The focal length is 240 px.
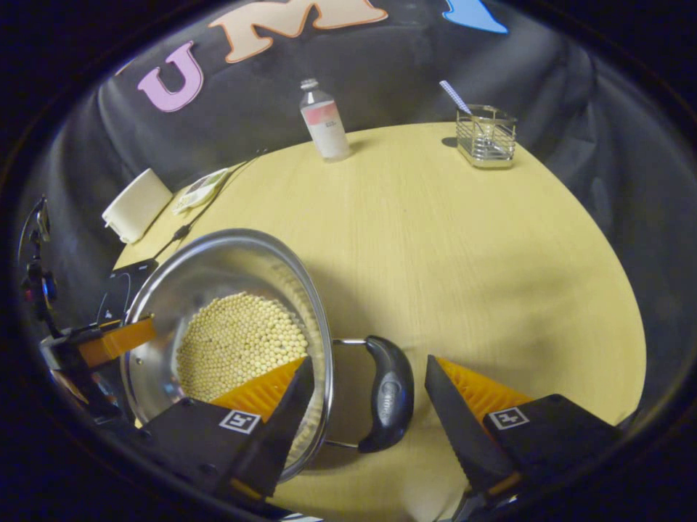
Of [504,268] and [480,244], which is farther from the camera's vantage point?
[480,244]

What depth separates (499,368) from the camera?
14.3 centimetres

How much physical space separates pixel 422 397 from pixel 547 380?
0.117m

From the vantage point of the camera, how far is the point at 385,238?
260 millimetres

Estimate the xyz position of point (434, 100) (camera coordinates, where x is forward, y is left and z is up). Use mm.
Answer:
(408, -194, 447)

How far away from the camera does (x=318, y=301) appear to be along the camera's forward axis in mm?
137

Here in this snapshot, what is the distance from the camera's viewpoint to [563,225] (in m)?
0.204

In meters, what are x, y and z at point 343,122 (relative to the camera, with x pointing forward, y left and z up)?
(0.490, 0.021, 0.396)

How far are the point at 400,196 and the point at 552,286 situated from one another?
229 millimetres

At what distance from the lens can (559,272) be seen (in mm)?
173

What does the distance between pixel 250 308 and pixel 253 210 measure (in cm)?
21.4

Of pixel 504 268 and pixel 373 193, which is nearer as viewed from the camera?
pixel 504 268

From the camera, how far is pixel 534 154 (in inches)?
18.49

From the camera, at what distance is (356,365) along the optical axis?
18.0cm

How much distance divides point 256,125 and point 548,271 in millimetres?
701

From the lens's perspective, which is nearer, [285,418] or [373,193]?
[285,418]

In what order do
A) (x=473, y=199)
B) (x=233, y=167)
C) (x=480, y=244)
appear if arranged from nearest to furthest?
(x=480, y=244) < (x=473, y=199) < (x=233, y=167)

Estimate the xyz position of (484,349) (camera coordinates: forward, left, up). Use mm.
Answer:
(158, -113, -85)

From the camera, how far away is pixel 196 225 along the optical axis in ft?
1.337

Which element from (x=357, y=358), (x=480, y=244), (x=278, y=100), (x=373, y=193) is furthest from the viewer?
(x=278, y=100)

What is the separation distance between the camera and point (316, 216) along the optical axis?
31.5 centimetres

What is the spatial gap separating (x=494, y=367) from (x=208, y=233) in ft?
1.539

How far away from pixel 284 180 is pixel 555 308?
471 millimetres
